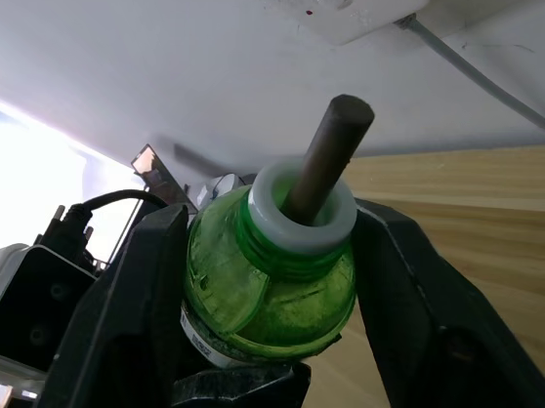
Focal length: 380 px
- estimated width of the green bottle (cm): 3.7
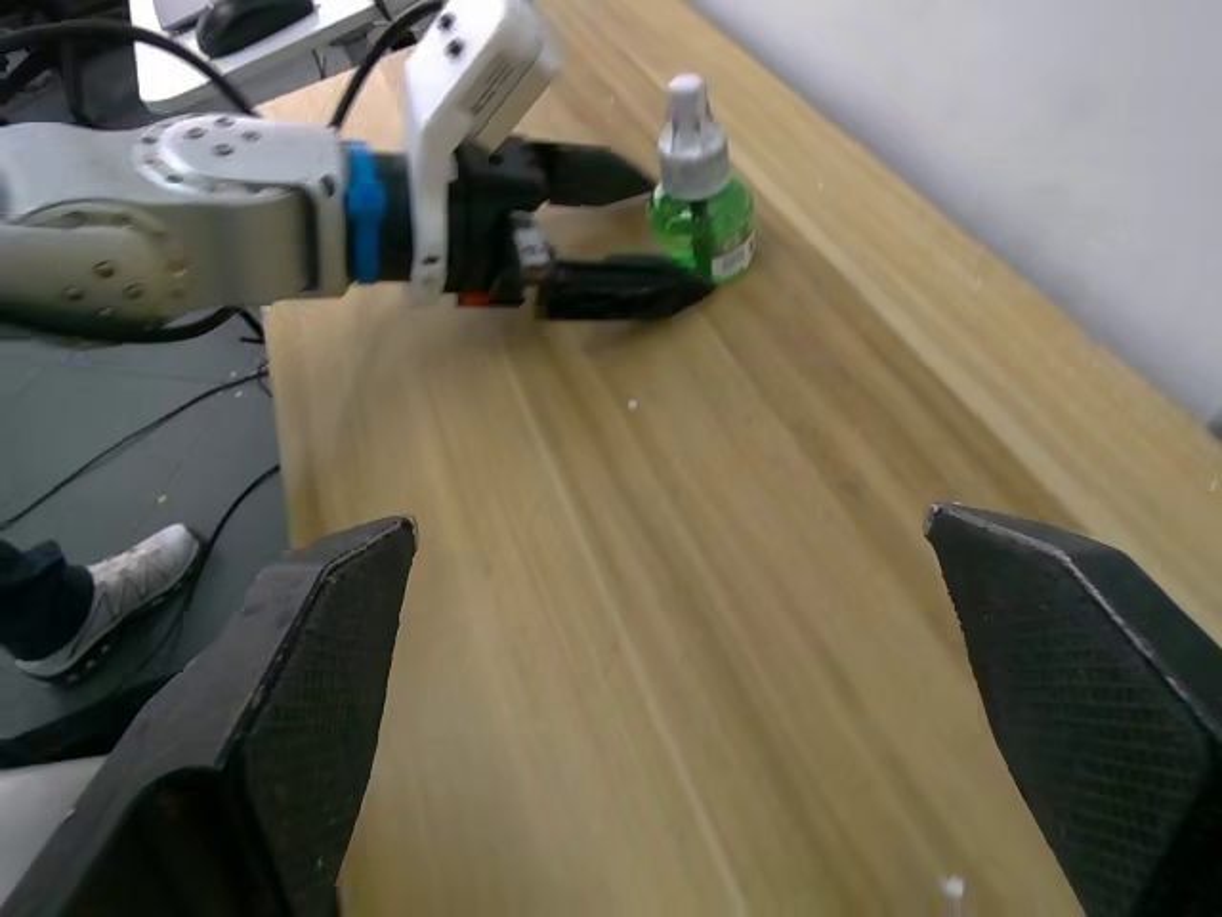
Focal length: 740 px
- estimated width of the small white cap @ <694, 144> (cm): 2.6
